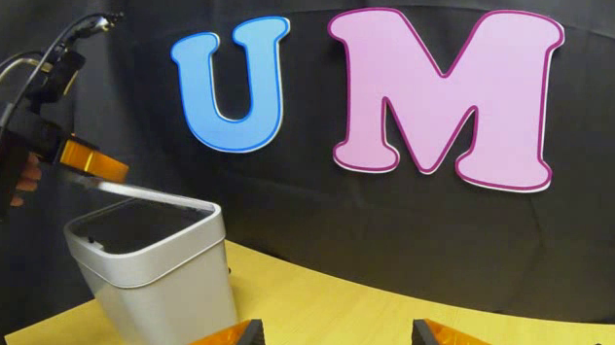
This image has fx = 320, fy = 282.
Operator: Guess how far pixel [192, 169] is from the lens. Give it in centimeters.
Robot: 72.9 centimeters
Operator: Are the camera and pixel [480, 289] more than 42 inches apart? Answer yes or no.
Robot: No
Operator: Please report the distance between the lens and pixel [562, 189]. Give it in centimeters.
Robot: 34.2 centimeters
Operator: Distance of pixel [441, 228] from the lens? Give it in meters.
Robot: 0.472 meters
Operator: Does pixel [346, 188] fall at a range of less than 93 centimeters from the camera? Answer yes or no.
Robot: Yes
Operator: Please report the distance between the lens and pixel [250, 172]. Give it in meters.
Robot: 0.639 meters
